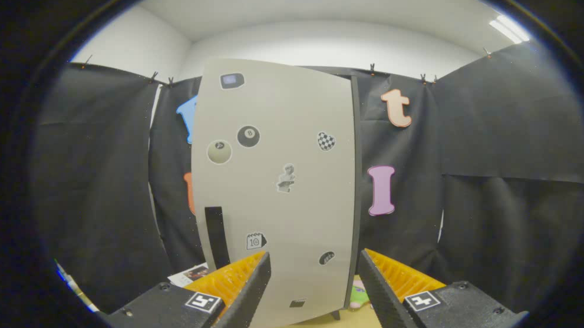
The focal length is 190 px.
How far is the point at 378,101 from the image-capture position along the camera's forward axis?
107.0 cm

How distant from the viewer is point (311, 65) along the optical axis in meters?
1.213

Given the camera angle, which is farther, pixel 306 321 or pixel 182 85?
pixel 182 85

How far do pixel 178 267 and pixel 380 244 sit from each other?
1.384 m

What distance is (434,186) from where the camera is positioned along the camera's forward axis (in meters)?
0.979

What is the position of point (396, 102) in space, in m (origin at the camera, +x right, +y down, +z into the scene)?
(0.656, -0.480, 1.056)

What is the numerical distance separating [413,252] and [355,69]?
57.72 inches

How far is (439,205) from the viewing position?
961 mm

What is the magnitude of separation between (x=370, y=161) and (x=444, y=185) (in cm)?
57.6

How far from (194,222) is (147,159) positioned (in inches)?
23.18

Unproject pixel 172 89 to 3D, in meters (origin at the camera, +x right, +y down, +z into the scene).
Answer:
(-0.913, -0.676, 1.165)

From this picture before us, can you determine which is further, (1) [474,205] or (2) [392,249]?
(2) [392,249]

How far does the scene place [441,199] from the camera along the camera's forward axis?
3.160 ft

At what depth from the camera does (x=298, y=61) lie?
1232mm

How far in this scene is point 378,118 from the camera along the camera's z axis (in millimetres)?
1052

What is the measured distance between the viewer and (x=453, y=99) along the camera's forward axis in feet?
2.759

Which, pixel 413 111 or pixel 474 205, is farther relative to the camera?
pixel 413 111
